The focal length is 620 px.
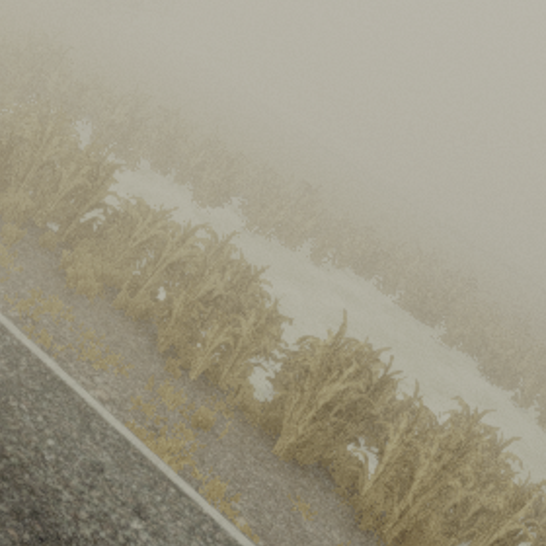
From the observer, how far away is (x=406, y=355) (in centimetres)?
1985

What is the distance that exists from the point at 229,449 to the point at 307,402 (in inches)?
49.2

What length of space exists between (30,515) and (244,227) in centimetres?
1519

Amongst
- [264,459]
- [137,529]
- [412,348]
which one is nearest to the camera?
[137,529]

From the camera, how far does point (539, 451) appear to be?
60.0 ft

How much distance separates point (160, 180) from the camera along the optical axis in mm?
20583

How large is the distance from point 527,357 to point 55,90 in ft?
55.1

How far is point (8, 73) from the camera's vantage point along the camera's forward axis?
18436mm

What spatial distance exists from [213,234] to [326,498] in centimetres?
638

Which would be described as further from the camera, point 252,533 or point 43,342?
point 43,342

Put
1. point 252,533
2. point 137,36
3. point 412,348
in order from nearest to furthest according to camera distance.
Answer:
point 252,533, point 412,348, point 137,36

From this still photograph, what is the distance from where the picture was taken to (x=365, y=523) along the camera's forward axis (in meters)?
8.76

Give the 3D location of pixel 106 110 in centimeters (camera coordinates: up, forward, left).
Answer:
(504, 1865, 514)

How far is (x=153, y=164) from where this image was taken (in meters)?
20.3

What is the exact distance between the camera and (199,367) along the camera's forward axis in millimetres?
9586

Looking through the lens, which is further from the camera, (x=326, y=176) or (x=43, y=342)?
(x=326, y=176)

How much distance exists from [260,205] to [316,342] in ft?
38.6
